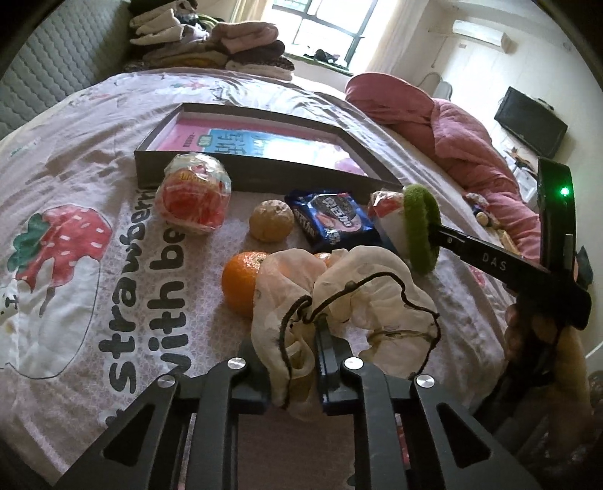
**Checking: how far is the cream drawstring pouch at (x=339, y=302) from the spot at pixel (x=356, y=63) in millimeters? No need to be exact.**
3673 mm.

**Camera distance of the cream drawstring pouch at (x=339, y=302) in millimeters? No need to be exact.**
111 mm.

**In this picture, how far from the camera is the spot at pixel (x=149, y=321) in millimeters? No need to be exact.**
107 mm.

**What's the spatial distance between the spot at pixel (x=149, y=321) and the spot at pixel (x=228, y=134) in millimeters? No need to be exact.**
293 mm.

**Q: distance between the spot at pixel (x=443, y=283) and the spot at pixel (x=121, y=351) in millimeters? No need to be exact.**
276 mm.

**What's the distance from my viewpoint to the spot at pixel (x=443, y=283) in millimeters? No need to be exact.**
211 mm.

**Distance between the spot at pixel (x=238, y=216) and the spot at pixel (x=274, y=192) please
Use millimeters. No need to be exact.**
59 mm.

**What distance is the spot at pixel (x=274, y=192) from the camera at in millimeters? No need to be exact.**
227 mm.

